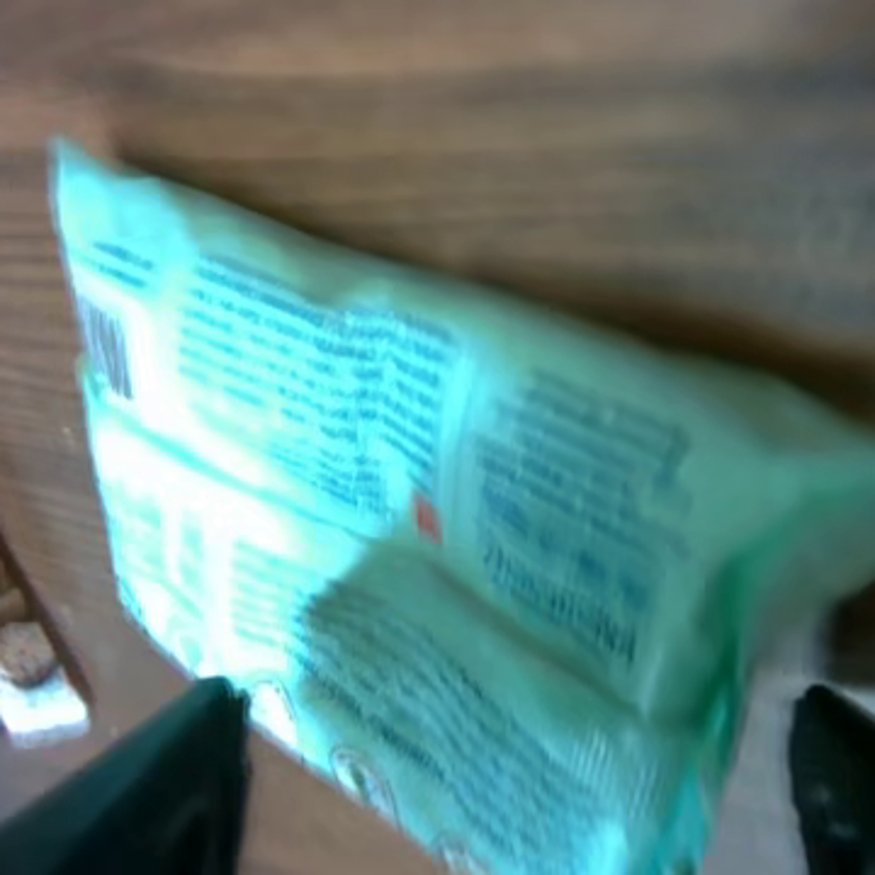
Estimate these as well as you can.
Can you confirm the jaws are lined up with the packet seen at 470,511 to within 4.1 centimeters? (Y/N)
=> Y
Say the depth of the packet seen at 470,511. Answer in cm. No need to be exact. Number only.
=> 9
